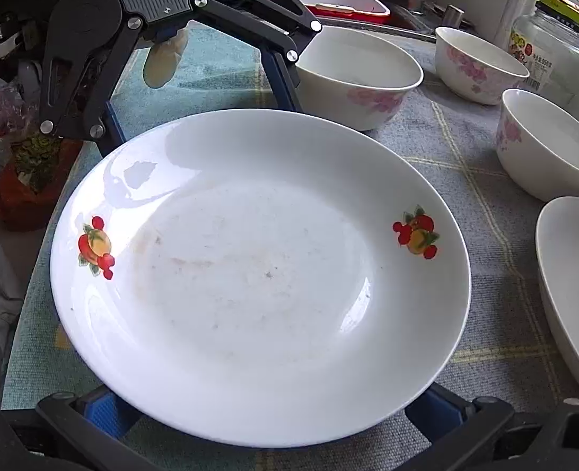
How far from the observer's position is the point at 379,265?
17.1 centimetres

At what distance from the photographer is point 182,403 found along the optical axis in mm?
108

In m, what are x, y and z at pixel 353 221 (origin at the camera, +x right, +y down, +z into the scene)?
(0.031, -0.007, 0.188)

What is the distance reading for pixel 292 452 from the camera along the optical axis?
138 mm

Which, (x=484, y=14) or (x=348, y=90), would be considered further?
(x=484, y=14)

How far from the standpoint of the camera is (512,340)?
0.18 meters

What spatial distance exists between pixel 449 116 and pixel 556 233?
156mm

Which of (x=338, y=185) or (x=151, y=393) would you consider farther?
(x=338, y=185)

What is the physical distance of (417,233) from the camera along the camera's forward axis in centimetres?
16.8

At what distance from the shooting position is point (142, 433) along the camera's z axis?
0.13 metres

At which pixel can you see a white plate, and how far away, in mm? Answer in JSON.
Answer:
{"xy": [260, 278], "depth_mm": 162}

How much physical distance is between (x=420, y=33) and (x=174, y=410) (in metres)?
0.58

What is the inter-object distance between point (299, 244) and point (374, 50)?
215mm

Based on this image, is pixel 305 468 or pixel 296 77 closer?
pixel 305 468

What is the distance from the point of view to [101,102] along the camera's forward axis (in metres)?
0.18

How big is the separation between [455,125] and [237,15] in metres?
0.22

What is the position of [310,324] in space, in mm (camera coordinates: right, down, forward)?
(8, 35, 150)

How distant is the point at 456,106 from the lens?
349 mm
